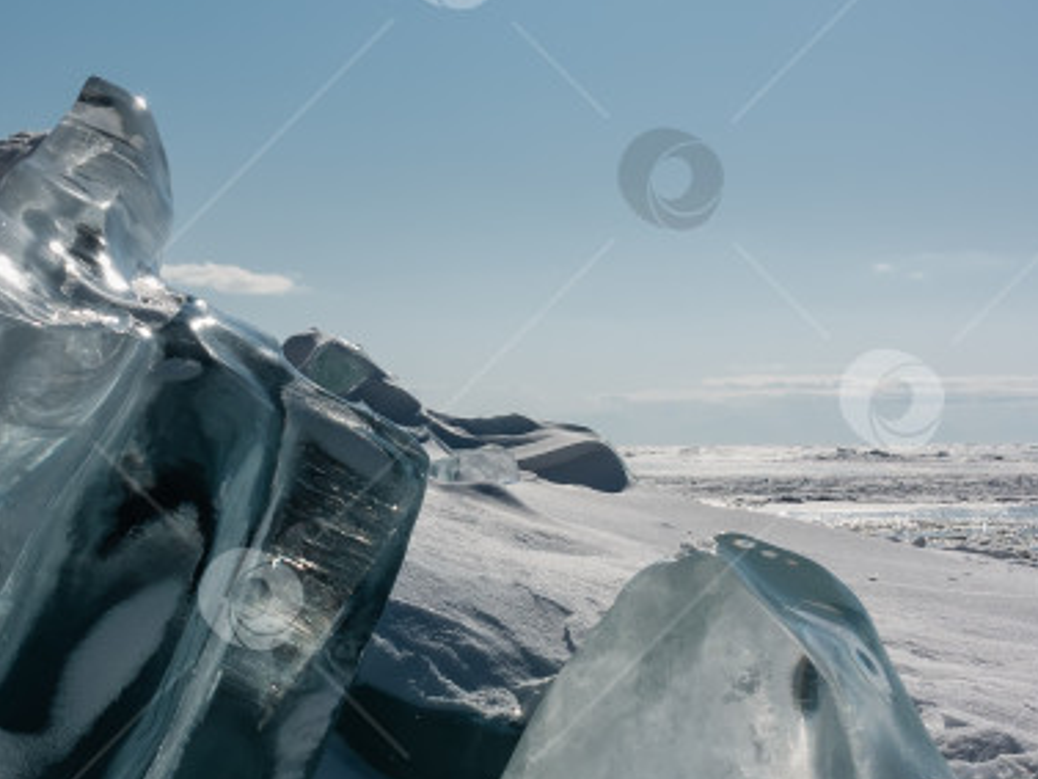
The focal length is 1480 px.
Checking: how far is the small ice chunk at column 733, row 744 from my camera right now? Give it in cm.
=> 158.2
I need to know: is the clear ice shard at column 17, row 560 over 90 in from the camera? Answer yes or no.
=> No
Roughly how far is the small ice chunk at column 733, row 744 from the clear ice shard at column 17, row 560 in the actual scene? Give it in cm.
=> 81.7
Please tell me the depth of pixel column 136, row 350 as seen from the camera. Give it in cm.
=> 167.8
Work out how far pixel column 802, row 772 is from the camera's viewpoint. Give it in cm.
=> 154.5
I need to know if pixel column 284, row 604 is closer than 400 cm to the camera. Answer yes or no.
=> Yes
